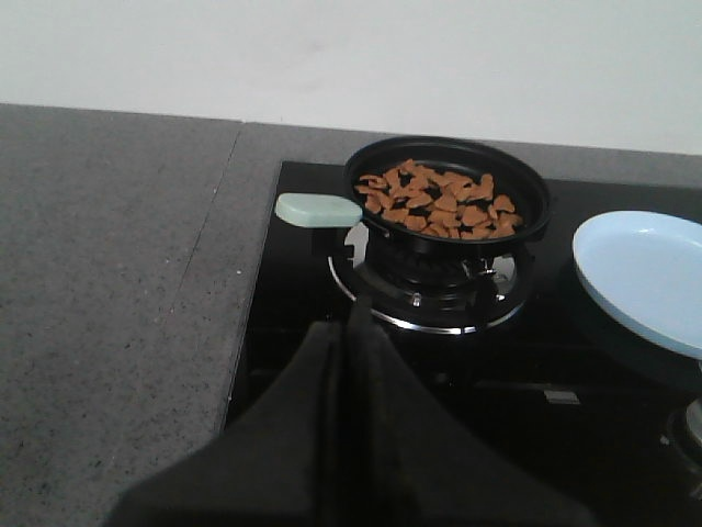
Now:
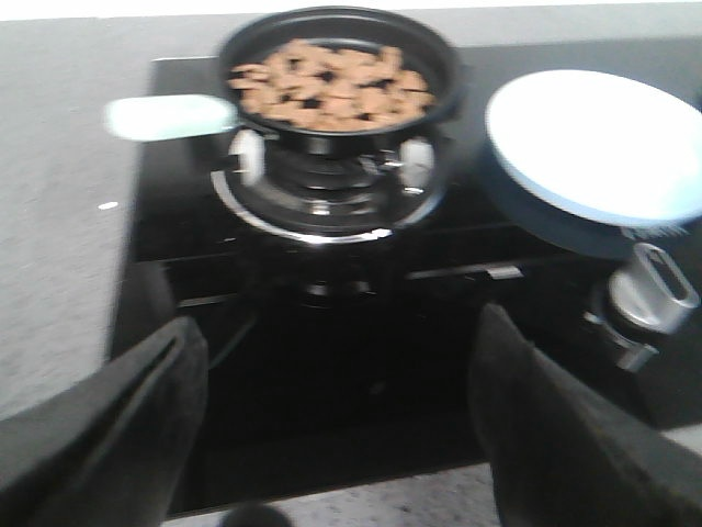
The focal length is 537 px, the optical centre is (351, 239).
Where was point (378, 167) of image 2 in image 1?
[473, 272]
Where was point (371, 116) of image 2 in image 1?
[469, 229]
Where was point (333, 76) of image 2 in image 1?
[440, 192]
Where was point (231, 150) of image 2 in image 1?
[347, 241]
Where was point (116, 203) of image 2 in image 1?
[247, 271]
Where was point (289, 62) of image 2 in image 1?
[404, 177]
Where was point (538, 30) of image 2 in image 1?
[618, 172]
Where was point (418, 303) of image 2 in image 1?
[496, 396]
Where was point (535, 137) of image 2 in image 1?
[612, 267]
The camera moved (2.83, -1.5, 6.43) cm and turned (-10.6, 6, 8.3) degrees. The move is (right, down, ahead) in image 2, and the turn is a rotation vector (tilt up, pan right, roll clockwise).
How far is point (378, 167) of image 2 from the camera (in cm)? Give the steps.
Same point in image 1: (473, 272)
Lens distortion: small
Without the rotation = (473, 272) rotated by (10.6, -6, -8.3) degrees = (412, 159)
Parallax in x = 412 − 378 = 34 px
Pixels from centre = 412 − 351 = 61 px
Depth = (focal length × move right − pixels from centre × move ahead) / parallax = (537 × 2.83 − 61 × 6.43) / 34 = (1519.71 − 392.23) / 34 = 1127.48 / 34 = 33.2 cm
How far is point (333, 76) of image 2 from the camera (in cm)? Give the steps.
Same point in image 1: (440, 192)
Lens distortion: small
Without the rotation = (440, 192) rotated by (10.6, -6, -8.3) degrees = (370, 82)
Parallax in x = 370 − 333 = 37 px
Pixels from centre = 370 − 351 = 19 px
Depth = (focal length × move right − pixels from centre × move ahead) / parallax = (537 × 2.83 − 19 × 6.43) / 37 = (1519.71 − 122.17) / 37 = 1397.54 / 37 = 37.8 cm
